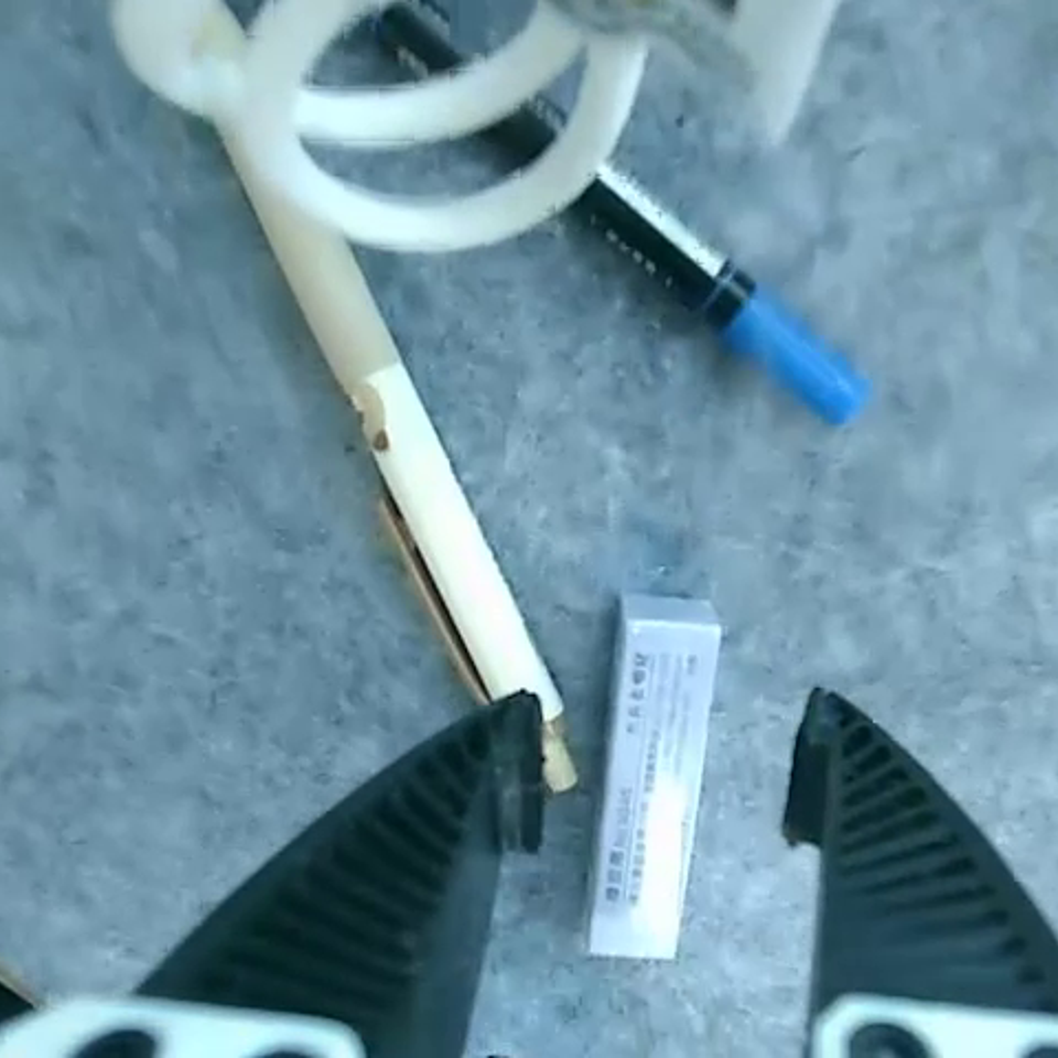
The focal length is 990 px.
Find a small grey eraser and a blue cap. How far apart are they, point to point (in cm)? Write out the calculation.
Small grey eraser: pixel (655, 776), depth ≈ 16.8 cm
Blue cap: pixel (796, 362), depth ≈ 16.2 cm
Offset in the image plane ≈ 7.3 cm
Depth offset = 16.8 − 16.2 = 0.6 cm
Total distance = √(offset in the image plane² + depth offset²) = √(7.3² + 0.6²) = 7.3 cm
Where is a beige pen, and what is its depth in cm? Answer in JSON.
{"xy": [397, 472], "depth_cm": 16.3}
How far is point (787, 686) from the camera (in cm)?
18.1
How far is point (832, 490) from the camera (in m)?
0.17
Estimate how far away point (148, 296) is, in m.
0.17
